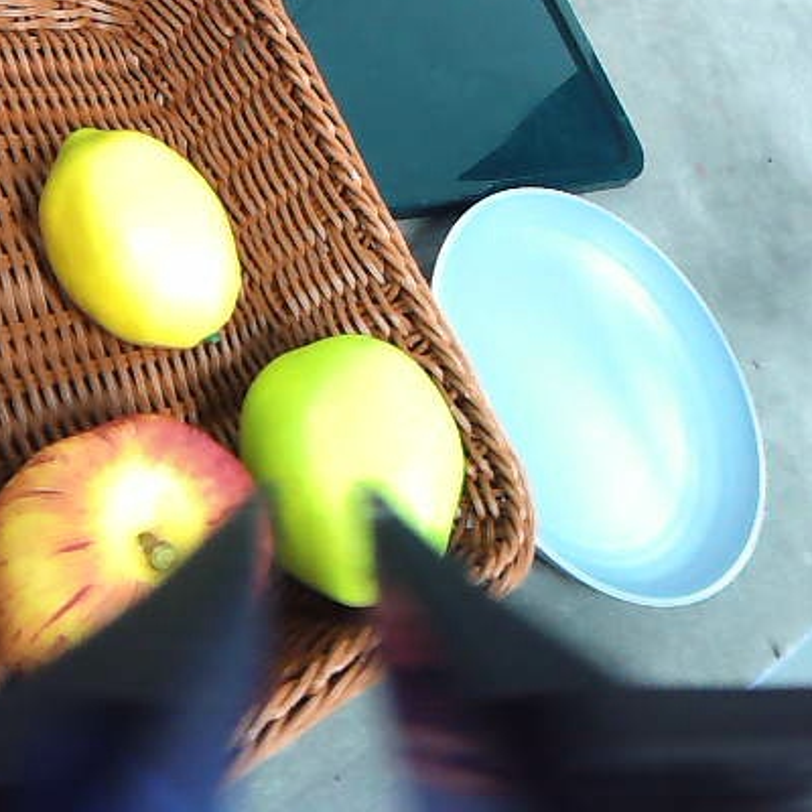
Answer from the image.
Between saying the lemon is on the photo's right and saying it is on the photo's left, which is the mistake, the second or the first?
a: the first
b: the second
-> a
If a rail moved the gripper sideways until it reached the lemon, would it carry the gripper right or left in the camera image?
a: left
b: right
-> a
